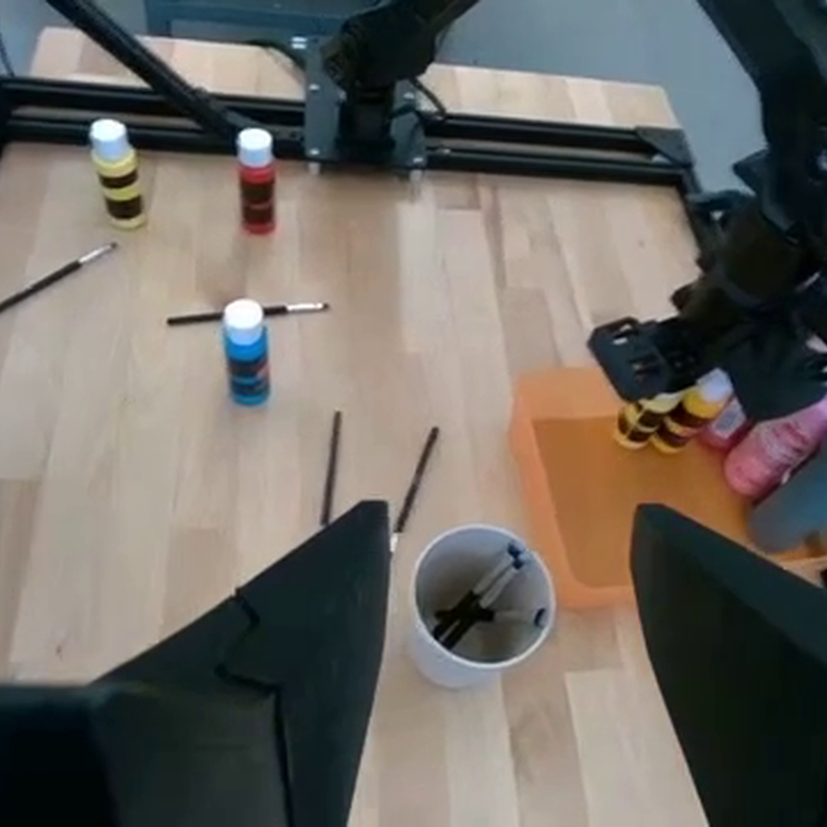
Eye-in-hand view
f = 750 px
whats the distance to the cup from the gripper fingers
Tell me briefly. 0.366 metres in a straight line.
